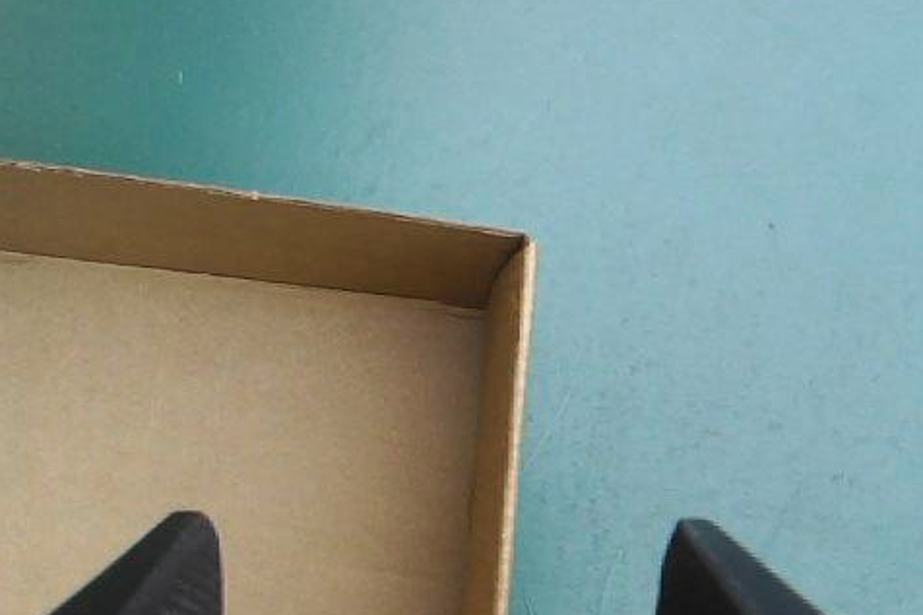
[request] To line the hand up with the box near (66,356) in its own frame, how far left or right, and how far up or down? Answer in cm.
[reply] The in-plane displacement from the gripper axis to the box near (66,356) amounts to 12.4cm left and 4.9cm down.
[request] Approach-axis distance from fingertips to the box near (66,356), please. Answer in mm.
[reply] The remaining forward travel before the fingers are even with the box near (66,356) is 198mm.
